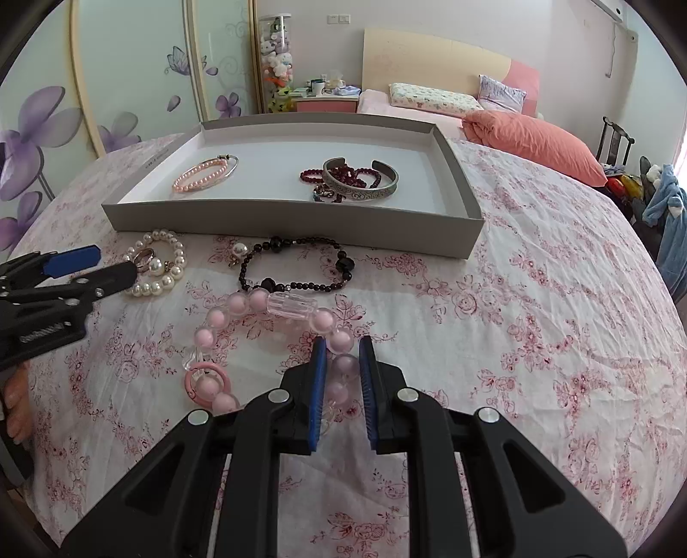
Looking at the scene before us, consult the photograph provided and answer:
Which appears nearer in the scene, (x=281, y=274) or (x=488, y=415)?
(x=488, y=415)

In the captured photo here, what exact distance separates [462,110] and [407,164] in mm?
1615

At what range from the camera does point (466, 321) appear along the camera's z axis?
139 mm

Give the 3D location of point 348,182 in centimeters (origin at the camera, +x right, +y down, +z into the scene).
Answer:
(0.5, -7.9, 20.8)

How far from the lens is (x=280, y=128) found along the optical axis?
297mm

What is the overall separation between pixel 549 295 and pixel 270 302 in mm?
189

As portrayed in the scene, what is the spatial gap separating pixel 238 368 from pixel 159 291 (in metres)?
0.083

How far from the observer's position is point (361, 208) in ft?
0.482

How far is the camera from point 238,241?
17.9 cm

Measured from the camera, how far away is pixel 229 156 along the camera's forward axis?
26.3 centimetres

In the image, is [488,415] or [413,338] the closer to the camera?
[488,415]

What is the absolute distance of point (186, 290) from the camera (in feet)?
0.491

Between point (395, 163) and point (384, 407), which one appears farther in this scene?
point (395, 163)

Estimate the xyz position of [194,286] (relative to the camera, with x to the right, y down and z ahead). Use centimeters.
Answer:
(-9.6, 0.5, 15.2)

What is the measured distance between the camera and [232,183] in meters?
0.230

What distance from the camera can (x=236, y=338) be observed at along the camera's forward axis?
13.1cm

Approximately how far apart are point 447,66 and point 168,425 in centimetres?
230.9

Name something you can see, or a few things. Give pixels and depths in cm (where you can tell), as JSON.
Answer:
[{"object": "pink bead bracelet", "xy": [266, 326]}, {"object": "flowered tabletop", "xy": [537, 309], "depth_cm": 14.3}]
